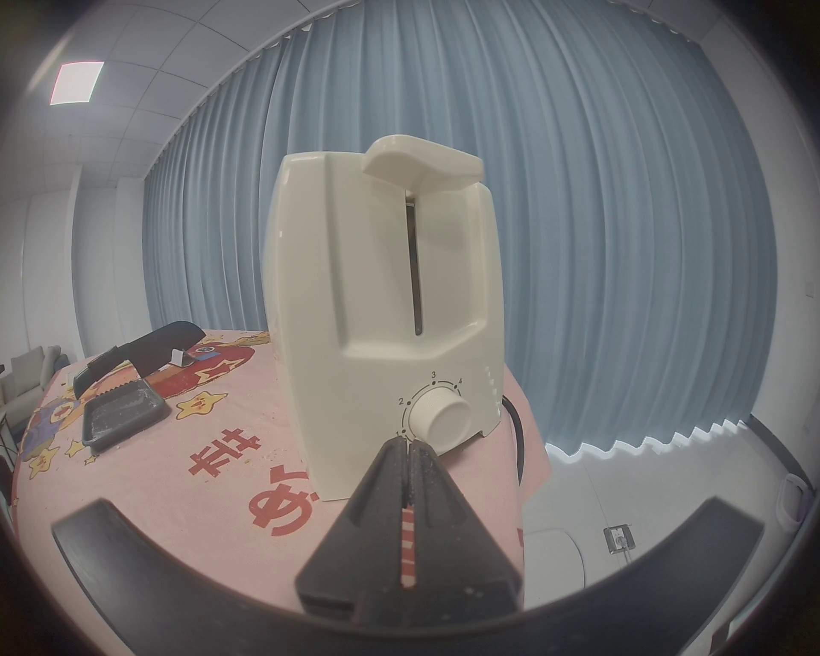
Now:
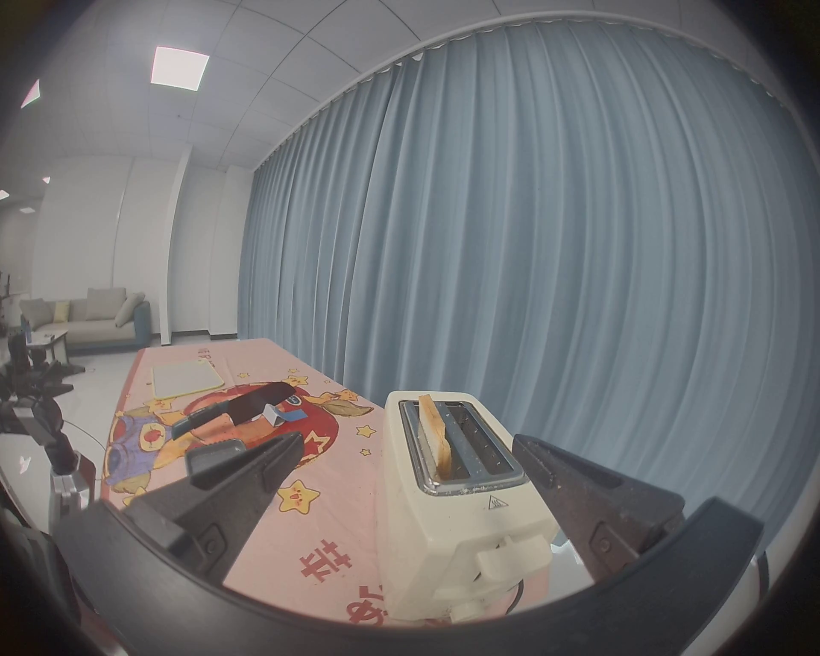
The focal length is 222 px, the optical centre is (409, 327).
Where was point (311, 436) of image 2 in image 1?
[223, 362]
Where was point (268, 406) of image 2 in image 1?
[175, 352]
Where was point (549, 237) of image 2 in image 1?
hidden
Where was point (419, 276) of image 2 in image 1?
hidden
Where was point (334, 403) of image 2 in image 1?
[250, 341]
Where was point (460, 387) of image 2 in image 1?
hidden
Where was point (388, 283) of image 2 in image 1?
hidden
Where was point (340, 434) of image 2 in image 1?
[256, 354]
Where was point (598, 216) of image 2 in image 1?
[485, 134]
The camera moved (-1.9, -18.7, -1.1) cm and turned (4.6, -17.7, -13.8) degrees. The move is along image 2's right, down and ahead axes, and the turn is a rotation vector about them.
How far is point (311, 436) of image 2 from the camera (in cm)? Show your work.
Same point in image 1: (223, 362)
Lens distortion: too large to triangulate
Depth ≈ 37.9 cm
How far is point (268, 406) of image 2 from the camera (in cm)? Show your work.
Same point in image 1: (175, 352)
Lens distortion: too large to triangulate
Depth ≈ 40.1 cm
